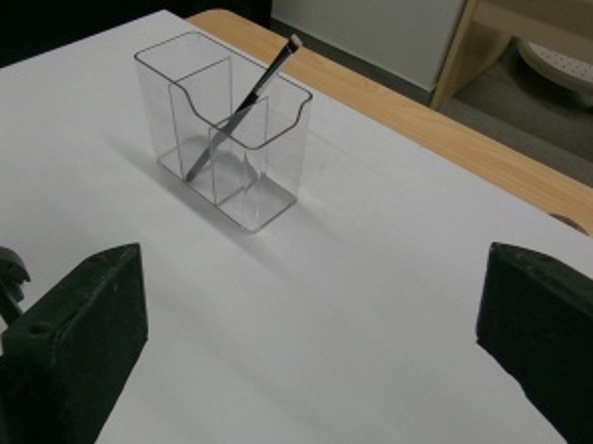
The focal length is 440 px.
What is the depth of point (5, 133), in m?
0.408
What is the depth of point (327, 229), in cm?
35.2
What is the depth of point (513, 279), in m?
0.084
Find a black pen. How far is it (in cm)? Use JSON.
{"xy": [293, 45], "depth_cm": 28.9}
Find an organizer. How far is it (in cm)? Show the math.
Location: (199, 77)
Endpoints: (141, 85), (299, 172)
Span in the image = sqrt((299 - 141)^2 + (172 - 85)^2) = 180 px
True span ≈ 13.7 cm
Distance = focal length * true span / span in the image = 440 * 13.7 / 180 = 33.5 cm
